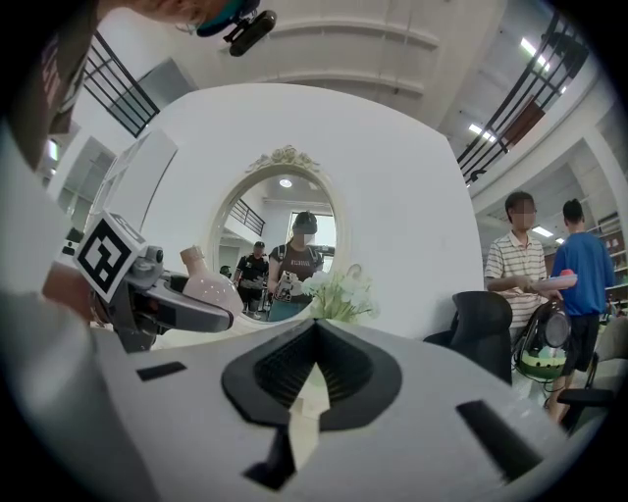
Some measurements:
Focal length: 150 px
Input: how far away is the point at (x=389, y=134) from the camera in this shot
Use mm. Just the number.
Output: 593
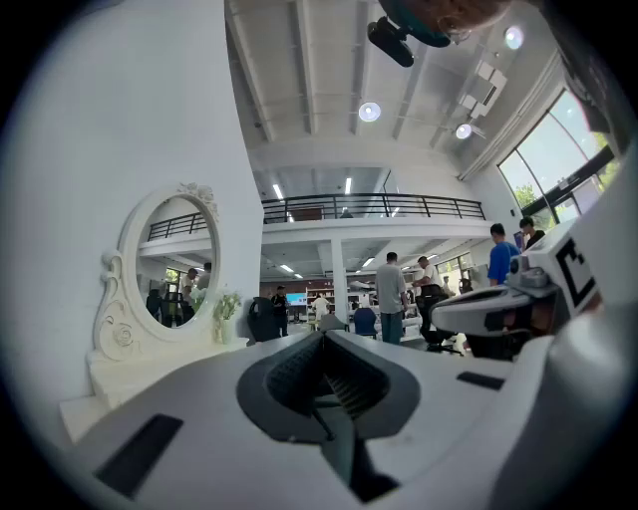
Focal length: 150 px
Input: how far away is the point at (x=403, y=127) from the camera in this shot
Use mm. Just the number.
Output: 3345
